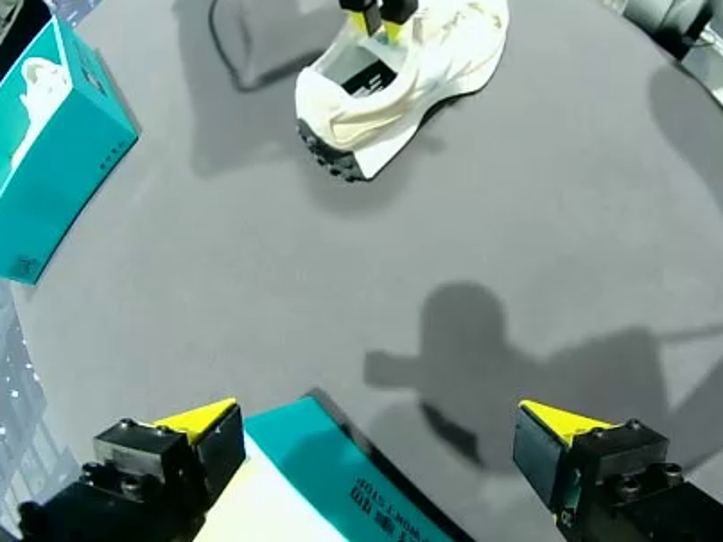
1. Using depth, how far is the spot at pixel (485, 74) from the spot at pixel (634, 401)? Report lengths in inches. Leave out the unit.
14.3
2. How far does the spot at pixel (174, 139) sit from the spot at pixel (356, 350)? Report lengths in inches. Leave out the unit.
13.6
3. Compute the depth of the spot at pixel (634, 401) in camera coordinates. Report lengths in inches. Leave out the unit.
10.7
4. Give me the range from the camera to the spot at pixel (174, 139). Report lengths in inches. Leave out the unit.
16.6
5. Depth estimate for the spot at pixel (580, 209), please. Report lengths in inches. Leave out the unit.
12.5
6. Looking at this photo, would you say the spot at pixel (356, 350) is nearer to the camera than the spot at pixel (311, 431)? Return a boolean.
false
7. distance from the spot at pixel (311, 431) to the spot at pixel (327, 225)? Report lengths in inches. Leave out the unit.
7.4
